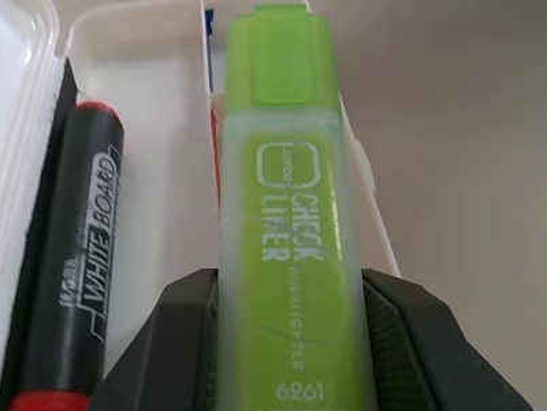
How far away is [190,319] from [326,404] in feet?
0.07

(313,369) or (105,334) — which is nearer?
(313,369)

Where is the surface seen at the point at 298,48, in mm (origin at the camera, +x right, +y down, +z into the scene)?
(5, -34, 121)

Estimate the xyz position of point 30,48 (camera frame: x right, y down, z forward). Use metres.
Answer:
(-0.071, -0.046, 0.159)

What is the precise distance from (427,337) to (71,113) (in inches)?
4.98

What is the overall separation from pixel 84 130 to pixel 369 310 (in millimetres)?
102

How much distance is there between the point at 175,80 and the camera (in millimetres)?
190

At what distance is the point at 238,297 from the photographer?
84 mm

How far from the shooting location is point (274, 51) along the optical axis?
12.0 centimetres

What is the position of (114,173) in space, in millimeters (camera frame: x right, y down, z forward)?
(-44, -9, 150)

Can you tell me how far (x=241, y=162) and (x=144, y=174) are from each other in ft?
0.23

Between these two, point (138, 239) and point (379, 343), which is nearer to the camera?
point (379, 343)

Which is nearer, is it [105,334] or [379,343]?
[379,343]

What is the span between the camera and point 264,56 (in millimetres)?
119

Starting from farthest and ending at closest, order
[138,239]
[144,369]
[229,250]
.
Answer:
[138,239]
[229,250]
[144,369]

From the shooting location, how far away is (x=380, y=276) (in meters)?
0.09

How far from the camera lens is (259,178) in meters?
0.10

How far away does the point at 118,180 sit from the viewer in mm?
151

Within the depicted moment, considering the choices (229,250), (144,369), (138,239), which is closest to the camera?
(144,369)

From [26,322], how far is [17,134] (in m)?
0.05

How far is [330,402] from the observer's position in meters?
0.07

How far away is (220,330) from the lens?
8.3 cm
